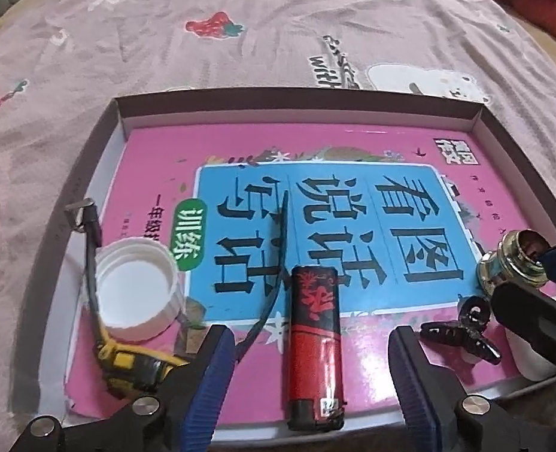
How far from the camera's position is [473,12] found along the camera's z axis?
555mm

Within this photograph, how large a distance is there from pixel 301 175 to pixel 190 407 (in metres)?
0.181

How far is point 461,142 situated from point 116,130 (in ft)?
0.897

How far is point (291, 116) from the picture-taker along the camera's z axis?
27.2cm

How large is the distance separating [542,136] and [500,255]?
23.0cm

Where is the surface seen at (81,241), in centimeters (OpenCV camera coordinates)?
(-11.4, 0.8, 19.2)

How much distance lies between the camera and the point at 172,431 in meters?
0.071

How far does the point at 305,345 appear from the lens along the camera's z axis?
153 mm

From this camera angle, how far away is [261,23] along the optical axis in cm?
41.2

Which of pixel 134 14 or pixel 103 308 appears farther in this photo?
pixel 134 14

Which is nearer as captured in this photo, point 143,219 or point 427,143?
point 143,219

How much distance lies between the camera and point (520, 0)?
69.7 cm

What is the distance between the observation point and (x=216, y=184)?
232 millimetres

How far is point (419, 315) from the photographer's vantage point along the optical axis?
0.575 feet

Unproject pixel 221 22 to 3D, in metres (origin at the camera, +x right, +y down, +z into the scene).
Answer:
(-0.075, -0.254, 0.410)

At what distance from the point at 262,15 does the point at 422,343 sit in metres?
0.434

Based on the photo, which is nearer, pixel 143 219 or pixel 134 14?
pixel 143 219

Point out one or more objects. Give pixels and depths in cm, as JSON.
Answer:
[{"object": "shallow box lid", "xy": [303, 97], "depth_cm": 26.5}, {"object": "pink printed sheet", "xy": [213, 26], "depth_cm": 40.3}, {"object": "pink book", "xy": [369, 151], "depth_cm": 26.0}, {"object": "white bottle cap", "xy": [136, 291], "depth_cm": 16.4}, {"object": "black fidget spinner", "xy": [464, 334], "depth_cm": 15.1}, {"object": "shiny metal jar", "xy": [510, 261], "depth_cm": 16.7}]
